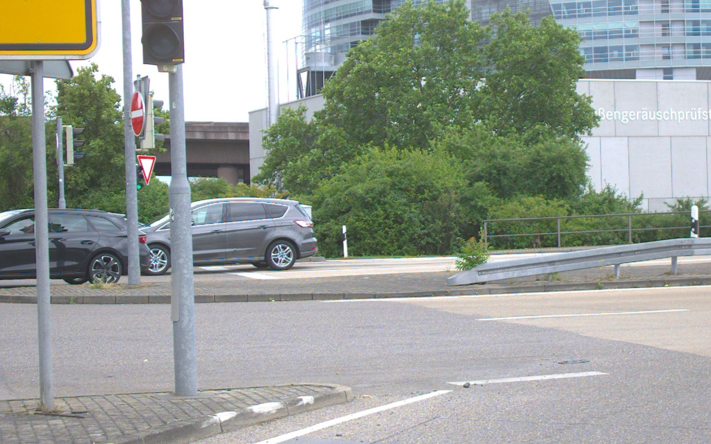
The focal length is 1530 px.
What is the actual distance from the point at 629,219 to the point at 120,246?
87.2 feet

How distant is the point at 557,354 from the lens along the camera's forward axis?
15260mm

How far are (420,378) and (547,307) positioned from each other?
842 cm

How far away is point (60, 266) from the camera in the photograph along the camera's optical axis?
2783 cm

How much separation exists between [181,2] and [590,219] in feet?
136

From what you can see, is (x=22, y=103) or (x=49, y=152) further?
(x=22, y=103)

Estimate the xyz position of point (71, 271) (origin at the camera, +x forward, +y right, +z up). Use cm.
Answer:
(2787, -518, -89)

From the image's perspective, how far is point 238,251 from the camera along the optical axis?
3378cm

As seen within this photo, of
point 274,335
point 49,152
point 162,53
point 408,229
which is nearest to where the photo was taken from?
point 162,53

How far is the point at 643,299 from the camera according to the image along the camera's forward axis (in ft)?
76.2

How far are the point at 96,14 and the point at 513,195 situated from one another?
4391 cm

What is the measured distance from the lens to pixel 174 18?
10.9 metres

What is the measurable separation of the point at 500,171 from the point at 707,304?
3163 cm

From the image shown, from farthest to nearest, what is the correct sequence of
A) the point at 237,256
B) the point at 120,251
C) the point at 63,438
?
the point at 237,256, the point at 120,251, the point at 63,438

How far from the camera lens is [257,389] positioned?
42.3ft

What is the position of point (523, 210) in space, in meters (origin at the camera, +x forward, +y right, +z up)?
(50.52, 5.58, 0.38)

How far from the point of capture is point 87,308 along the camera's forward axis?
22435mm

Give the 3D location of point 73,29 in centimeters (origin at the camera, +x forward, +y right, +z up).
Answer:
(1027, -189, 128)

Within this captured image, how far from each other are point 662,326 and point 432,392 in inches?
261

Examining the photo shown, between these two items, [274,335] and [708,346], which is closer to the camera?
[708,346]

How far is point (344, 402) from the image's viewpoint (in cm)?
1141

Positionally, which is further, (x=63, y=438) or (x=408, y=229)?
(x=408, y=229)

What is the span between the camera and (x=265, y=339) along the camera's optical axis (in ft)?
56.4
